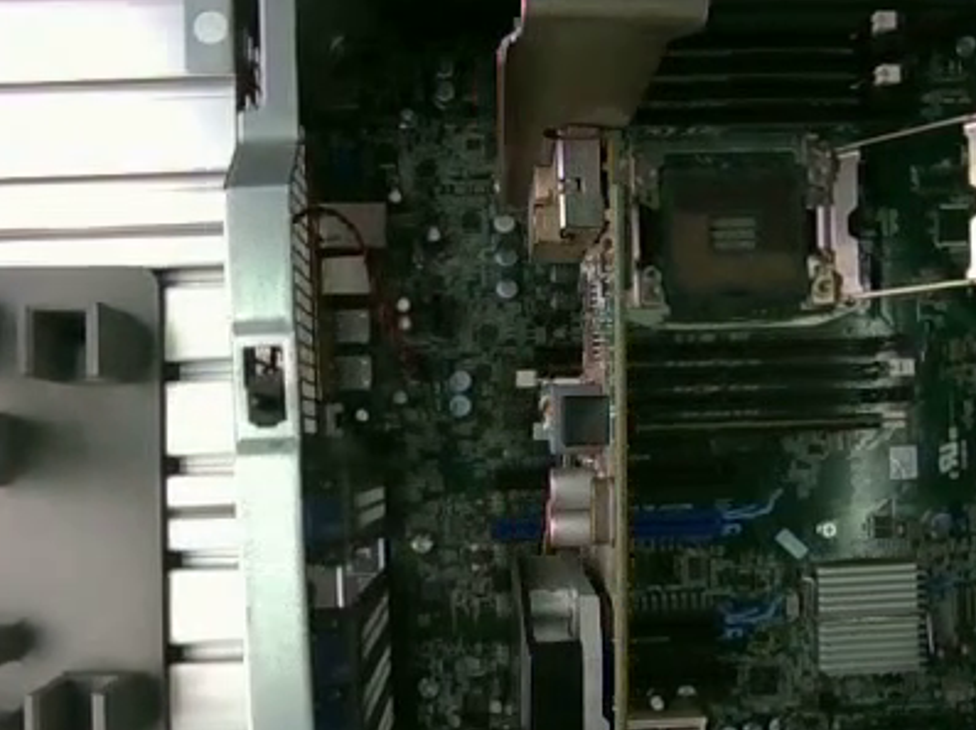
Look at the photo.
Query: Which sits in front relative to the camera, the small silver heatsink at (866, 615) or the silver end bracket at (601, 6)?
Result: The silver end bracket.
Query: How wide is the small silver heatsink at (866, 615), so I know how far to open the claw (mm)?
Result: 42 mm.
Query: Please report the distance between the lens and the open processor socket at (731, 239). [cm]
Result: 39.2 cm.
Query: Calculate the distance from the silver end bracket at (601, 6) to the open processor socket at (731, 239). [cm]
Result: 28.4 cm.
